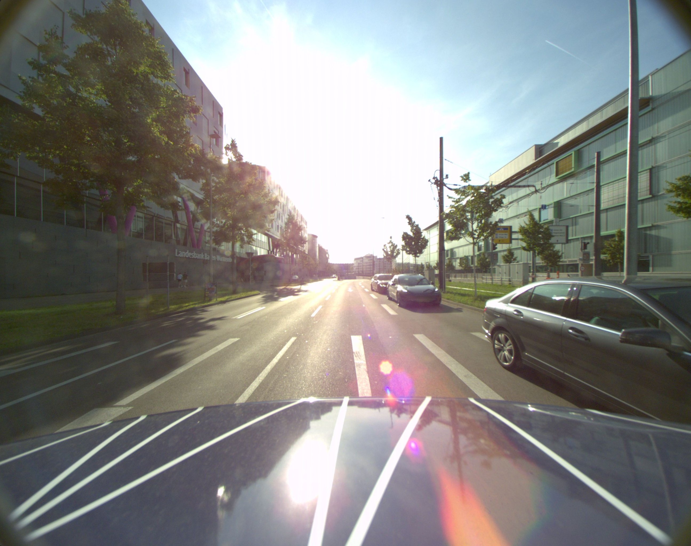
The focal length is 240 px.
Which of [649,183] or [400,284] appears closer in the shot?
[400,284]

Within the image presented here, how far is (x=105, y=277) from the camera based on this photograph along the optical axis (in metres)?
19.8

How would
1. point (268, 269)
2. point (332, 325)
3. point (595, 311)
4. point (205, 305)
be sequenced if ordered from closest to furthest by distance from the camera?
point (595, 311) < point (332, 325) < point (205, 305) < point (268, 269)

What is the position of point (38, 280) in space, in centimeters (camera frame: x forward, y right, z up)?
(1552, -1972, -33)

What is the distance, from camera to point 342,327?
7640 mm

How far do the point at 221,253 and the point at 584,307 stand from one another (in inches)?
1638

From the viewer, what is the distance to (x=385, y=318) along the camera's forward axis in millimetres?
8820

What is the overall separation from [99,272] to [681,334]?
28732mm

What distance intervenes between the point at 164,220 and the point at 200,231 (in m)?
5.17

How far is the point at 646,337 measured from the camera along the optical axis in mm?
2634

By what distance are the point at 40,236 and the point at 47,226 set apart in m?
0.80

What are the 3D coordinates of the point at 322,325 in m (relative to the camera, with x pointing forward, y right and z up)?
(7.93, -0.79, -1.64)

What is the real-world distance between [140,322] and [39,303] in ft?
34.1

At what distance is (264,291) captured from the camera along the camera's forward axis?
23.8 m

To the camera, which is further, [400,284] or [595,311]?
[400,284]

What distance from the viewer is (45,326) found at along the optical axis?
8.28 meters

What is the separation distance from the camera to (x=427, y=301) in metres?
10.2

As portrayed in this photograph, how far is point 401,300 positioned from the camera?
1057 centimetres

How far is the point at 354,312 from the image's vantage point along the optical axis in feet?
34.5

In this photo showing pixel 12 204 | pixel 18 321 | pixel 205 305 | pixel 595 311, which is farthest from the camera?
pixel 12 204

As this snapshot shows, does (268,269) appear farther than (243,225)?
Yes

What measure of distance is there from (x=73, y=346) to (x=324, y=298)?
38.1 ft

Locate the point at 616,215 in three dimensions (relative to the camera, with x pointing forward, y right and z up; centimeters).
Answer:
(3413, 3795, 848)
